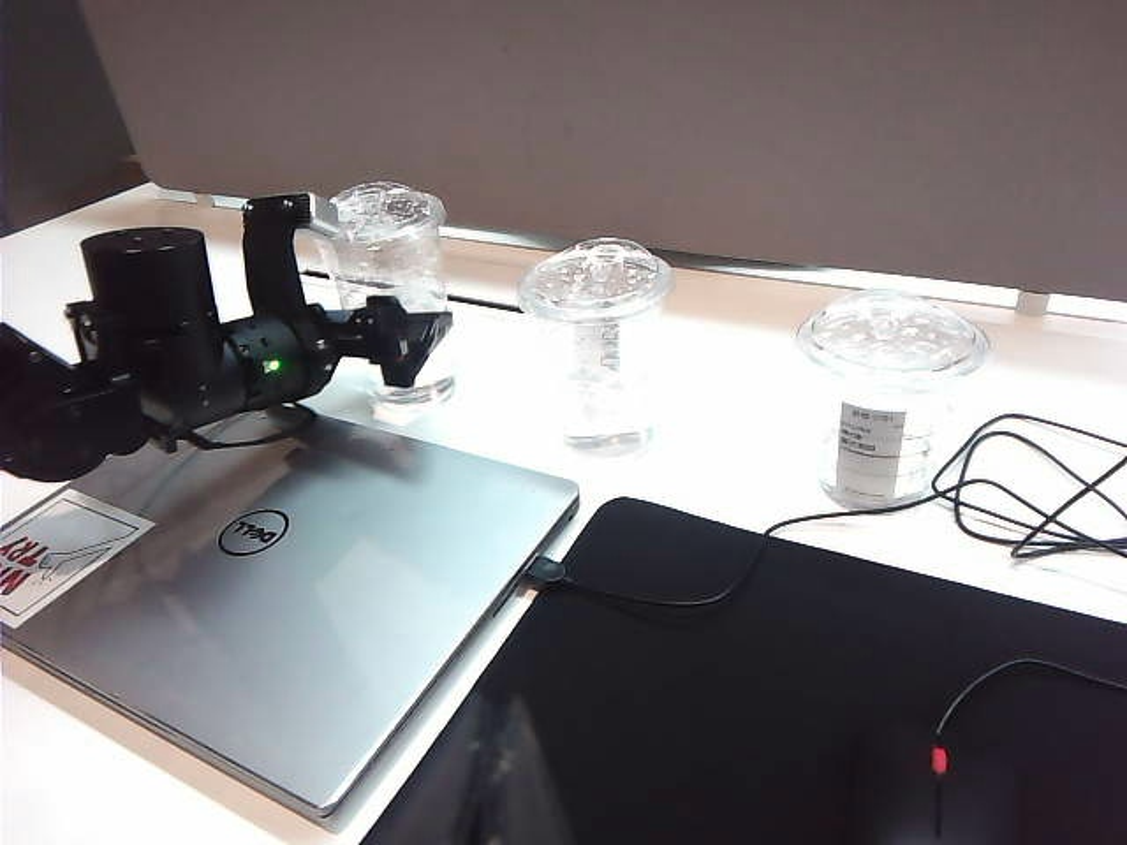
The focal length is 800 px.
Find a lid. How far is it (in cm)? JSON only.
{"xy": [608, 277], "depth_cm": 48.7}
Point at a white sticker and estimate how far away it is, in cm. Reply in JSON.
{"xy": [57, 544], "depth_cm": 48.5}
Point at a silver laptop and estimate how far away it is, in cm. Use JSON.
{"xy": [279, 661], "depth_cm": 39.5}
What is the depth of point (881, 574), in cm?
42.6
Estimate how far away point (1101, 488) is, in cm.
47.4
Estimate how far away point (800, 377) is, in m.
0.60
